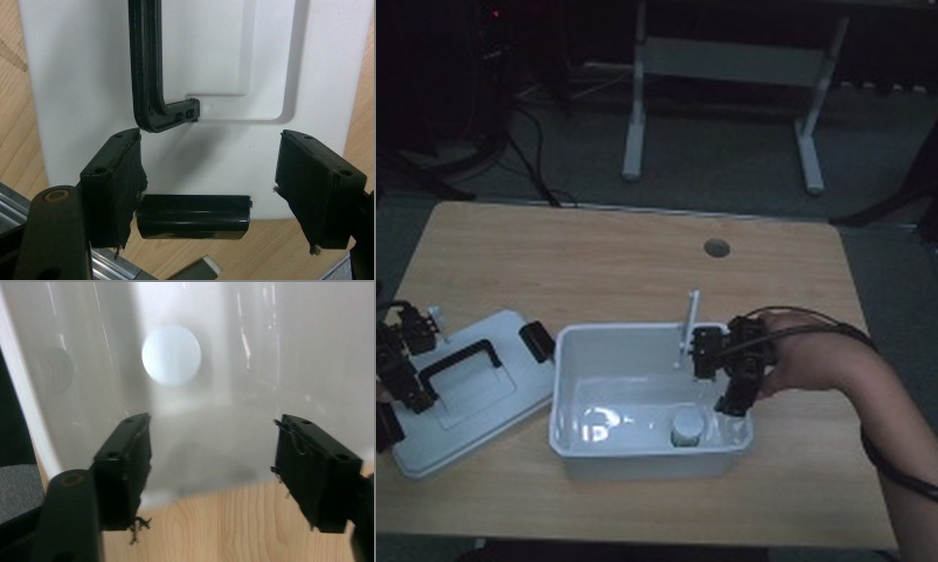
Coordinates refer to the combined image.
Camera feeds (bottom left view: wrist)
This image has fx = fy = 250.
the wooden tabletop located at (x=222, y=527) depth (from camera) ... 28 cm.
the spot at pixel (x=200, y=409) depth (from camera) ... 24 cm.
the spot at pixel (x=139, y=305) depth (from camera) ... 21 cm.
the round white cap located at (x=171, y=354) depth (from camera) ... 23 cm.
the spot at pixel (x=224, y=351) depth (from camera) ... 23 cm.
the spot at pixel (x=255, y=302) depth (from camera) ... 22 cm.
